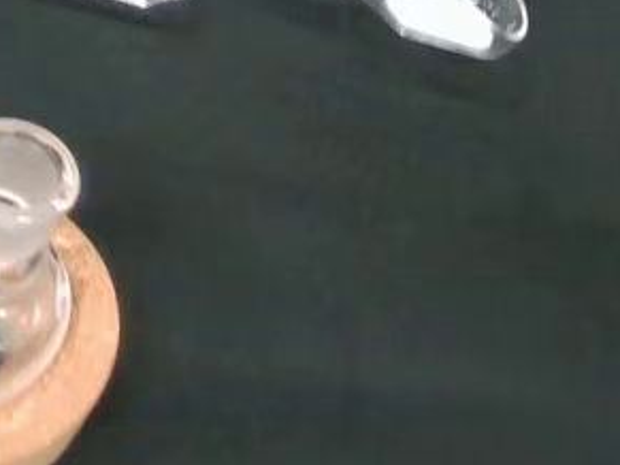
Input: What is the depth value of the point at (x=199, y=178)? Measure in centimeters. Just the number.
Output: 40
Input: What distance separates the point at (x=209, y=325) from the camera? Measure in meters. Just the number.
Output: 0.38
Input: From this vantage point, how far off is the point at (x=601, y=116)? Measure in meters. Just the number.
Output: 0.49
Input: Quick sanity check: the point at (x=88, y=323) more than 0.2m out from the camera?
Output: Yep
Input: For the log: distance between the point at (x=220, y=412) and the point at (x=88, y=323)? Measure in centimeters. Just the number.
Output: 5
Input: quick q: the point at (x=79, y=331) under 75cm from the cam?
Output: Yep
